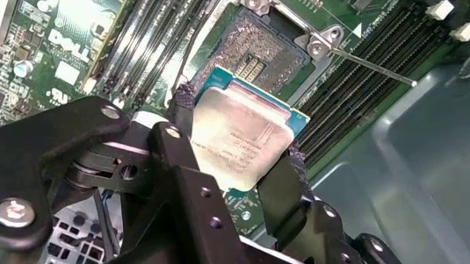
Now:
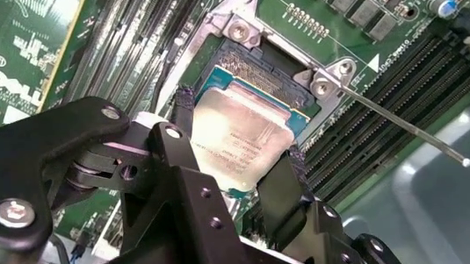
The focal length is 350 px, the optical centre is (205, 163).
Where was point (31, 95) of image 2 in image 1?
[80, 52]
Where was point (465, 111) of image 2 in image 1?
[429, 72]
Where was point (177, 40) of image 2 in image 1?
[204, 7]
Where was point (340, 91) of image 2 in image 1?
[331, 52]
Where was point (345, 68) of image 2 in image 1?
[335, 34]
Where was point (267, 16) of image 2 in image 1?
out of view
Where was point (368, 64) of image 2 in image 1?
[353, 31]
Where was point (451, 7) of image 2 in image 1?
out of view
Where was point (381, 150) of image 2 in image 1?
[364, 104]
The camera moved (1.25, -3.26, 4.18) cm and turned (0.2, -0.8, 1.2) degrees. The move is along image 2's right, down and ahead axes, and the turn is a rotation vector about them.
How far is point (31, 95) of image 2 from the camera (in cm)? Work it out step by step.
In image 1: (80, 52)
Lens distortion: small
Corrected for the turn = (80, 52) rotated by (-0.2, 0.8, -1.2) degrees = (83, 56)
Parallax in x = 83 - 31 = 52 px
Pixels from centre = 83 - 205 = -122 px
Depth = (focal length · move right - pixels from centre · move ahead) / parallax = (350 · 1.25 - (-122) · 4.18) / 52 = (437.5 - (-509.96)) / 52 = 947.46 / 52 = 18.2 cm
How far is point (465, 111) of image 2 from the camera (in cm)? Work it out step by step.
In image 1: (429, 72)
Lens distortion: small
Corrected for the turn = (429, 72) rotated by (-0.2, 0.8, -1.2) degrees = (434, 68)
Parallax in y = 68 - 111 = -43 px
Pixels from centre = 68 - 163 = -95 px
Depth = (focal length · move down - pixels from centre · move ahead) / parallax = (350 · (-3.26) - (-95) · 4.18) / (-43) = (-1141 - (-397.1)) / (-43) = -743.9 / (-43) = 17.3 cm
